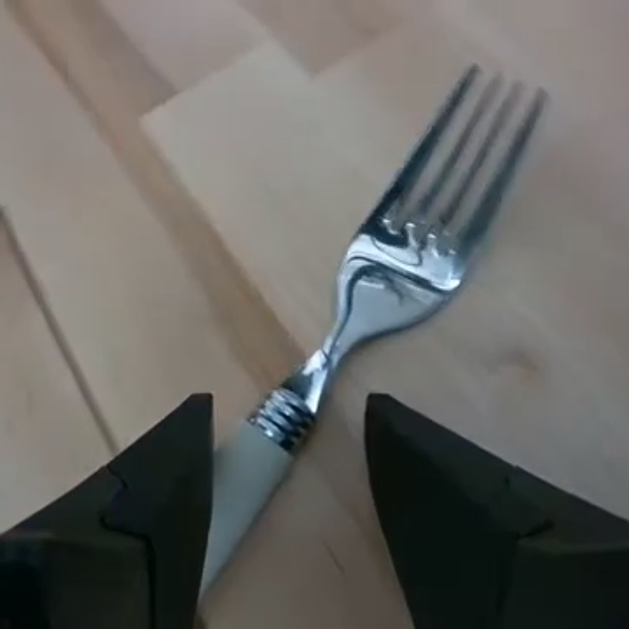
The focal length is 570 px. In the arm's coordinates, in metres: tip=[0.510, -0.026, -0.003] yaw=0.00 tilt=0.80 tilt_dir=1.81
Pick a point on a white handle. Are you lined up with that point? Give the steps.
White handle: pixel (245, 481)
Where the gripper would land if lowered vertically: (293, 418)
Error right in the picture ≈ -0.009 m
Error up in the picture ≈ -0.012 m
Picture right, in the arm's axes = (cos(yaw), sin(yaw)) = (cos(0.00), sin(0.00)) = (1.000, 0.000)
Picture up, in the arm's axes = (-sin(yaw), cos(yaw)) = (0.000, 1.000)
Move = error right × picture right + error up × picture up = -0.009 × (1.000, 0.000) + (-0.012) × (0.000, 1.000) = (-0.009, -0.012) m
New position = tip + move = (0.510, -0.026) + (-0.009, -0.012) = (0.501, -0.038) m
Distance to move = √((-0.009)² + (-0.012)²) = 0.015 m
Lined up (within 0.02 m)? 0.015 < 0.02, so yes
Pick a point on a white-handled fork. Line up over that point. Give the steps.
White-handled fork: pixel (411, 262)
Where the gripper would land if lowered vertically: (293, 418)
Error right in the picture ≈ 0.025 m
Error up in the picture ≈ 0.030 m
Picture right, in the arm's axes = (cos(yaw), sin(yaw)) = (cos(0.00), sin(0.00)) = (1.000, 0.000)
Picture up, in the arm's axes = (-sin(yaw), cos(yaw)) = (0.000, 1.000)
Move = error right × picture right + error up × picture up = 0.025 × (1.000, 0.000) + 0.030 × (0.000, 1.000) = (0.025, 0.030) m
New position = tip + move = (0.510, -0.026) + (0.025, 0.030) = (0.535, 0.004) m
Distance to move = √(0.025² + 0.030²) = 0.039 m
Already lined up (within 0.02 m)? 0.039 ≥ 0.02, so no
